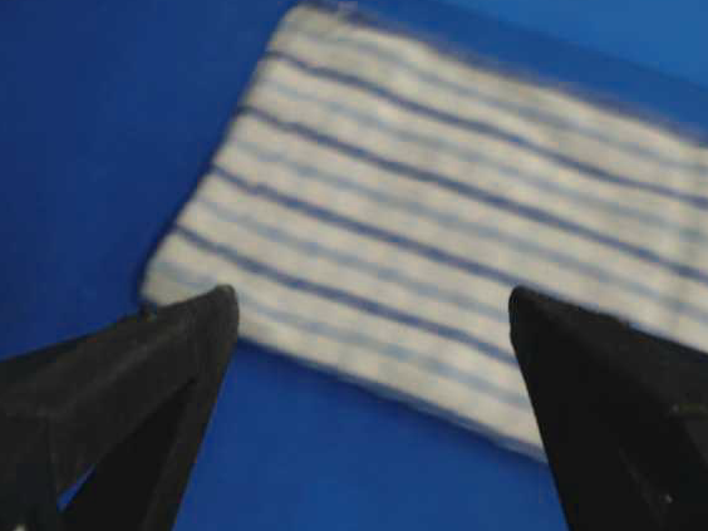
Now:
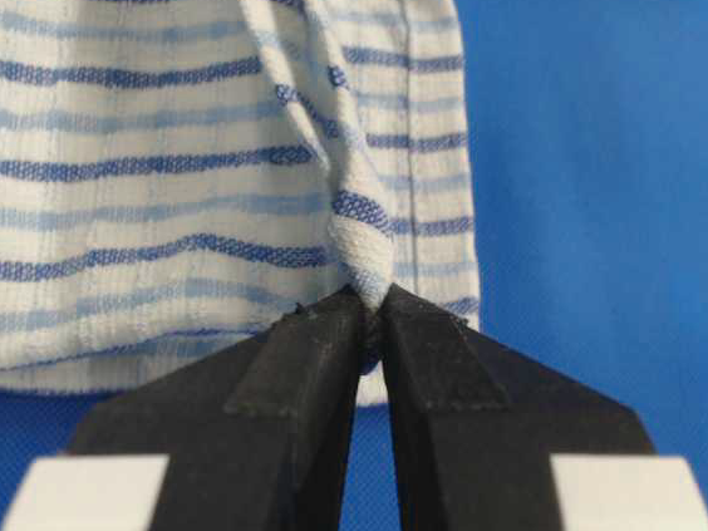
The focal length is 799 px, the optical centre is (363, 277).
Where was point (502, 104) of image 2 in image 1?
out of view
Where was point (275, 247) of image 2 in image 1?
out of view
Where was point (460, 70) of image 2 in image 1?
out of view
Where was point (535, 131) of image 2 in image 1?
out of view
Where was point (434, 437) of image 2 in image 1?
on the gripper
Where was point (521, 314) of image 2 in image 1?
out of view
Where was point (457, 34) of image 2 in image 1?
out of view
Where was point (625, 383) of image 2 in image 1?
out of view
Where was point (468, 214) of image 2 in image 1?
out of view
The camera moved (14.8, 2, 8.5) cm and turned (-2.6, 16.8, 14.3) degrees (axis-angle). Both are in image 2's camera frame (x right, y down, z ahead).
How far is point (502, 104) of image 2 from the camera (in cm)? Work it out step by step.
Same point in image 1: out of view, so can't triangulate
Depth ≈ 25.1 cm
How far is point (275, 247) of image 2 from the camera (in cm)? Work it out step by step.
Same point in image 1: out of view, so can't triangulate
Depth ≈ 19.9 cm
